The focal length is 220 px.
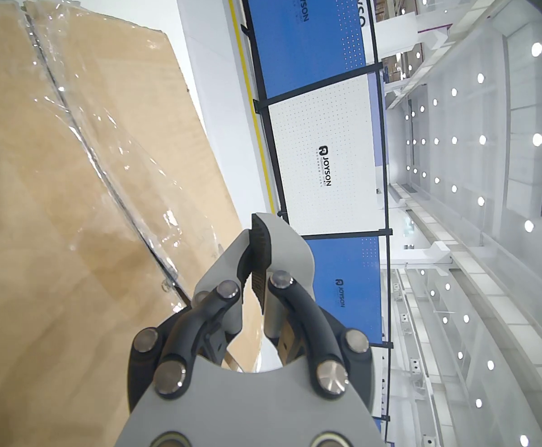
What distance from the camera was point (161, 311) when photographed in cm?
15.0

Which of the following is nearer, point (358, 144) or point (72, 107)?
point (72, 107)

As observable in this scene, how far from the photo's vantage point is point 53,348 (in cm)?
9.3

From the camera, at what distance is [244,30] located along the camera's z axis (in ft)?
6.926

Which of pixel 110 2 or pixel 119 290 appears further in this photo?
pixel 110 2

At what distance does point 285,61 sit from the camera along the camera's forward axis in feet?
6.774

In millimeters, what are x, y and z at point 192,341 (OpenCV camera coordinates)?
(-24, 36, 66)

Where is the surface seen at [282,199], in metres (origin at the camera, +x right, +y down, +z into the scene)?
(0.116, -0.241, 2.585)

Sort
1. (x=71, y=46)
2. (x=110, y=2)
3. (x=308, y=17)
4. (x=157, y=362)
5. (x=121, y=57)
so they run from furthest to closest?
(x=308, y=17), (x=110, y=2), (x=121, y=57), (x=71, y=46), (x=157, y=362)

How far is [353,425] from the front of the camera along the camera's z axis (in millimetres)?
51

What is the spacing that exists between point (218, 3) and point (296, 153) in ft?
4.843

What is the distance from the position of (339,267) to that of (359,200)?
2.742 feet

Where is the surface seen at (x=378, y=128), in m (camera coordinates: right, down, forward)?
(0.969, -0.843, 1.996)

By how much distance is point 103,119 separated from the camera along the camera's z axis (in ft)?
0.393

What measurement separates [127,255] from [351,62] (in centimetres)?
238.5

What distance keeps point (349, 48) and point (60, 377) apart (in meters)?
2.482

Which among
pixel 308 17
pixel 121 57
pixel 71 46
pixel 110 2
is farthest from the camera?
pixel 308 17

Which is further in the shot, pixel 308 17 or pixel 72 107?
pixel 308 17

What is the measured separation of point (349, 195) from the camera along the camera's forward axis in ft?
7.548

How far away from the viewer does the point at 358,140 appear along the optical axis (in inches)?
82.20

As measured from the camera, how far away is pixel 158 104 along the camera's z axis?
158 millimetres

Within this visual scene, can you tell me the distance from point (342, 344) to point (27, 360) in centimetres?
12.9

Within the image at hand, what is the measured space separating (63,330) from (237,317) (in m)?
0.088
